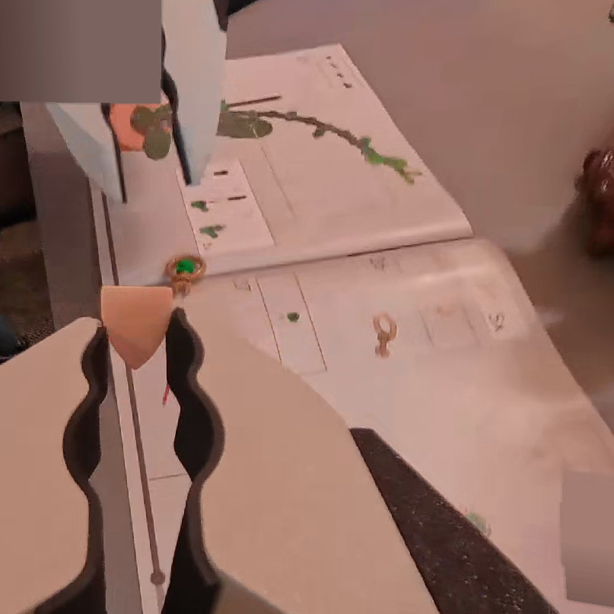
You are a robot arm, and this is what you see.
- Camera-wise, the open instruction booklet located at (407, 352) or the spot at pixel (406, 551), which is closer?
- the spot at pixel (406, 551)
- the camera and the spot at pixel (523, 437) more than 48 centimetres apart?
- nope
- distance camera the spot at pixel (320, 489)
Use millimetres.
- 84 millimetres
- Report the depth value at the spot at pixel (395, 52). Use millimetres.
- 446 millimetres
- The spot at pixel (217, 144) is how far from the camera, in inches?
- 14.3 inches
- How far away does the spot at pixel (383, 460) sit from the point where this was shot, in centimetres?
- 9.2 centimetres
